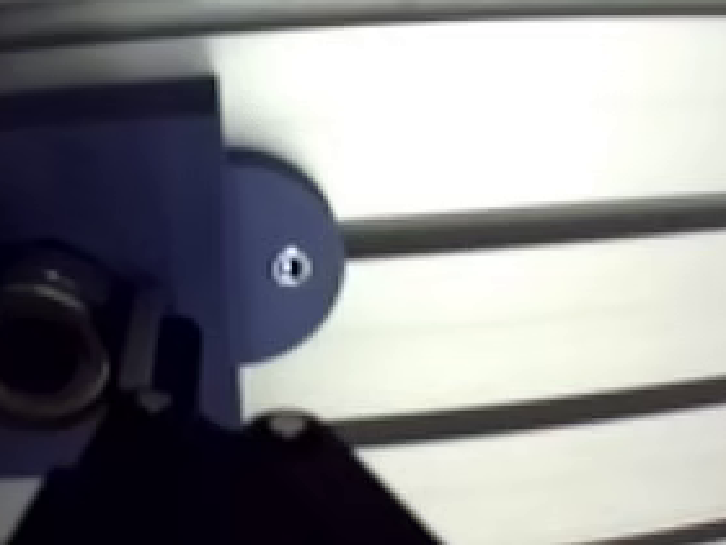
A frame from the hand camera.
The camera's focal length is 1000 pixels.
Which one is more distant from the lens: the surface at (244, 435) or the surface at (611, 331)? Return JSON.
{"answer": "surface at (611, 331)"}
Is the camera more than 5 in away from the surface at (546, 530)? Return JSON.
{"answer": true}
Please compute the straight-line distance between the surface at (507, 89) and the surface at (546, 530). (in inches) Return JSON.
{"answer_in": 4.8}
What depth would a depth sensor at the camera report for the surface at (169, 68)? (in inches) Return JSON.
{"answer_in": 7.3}
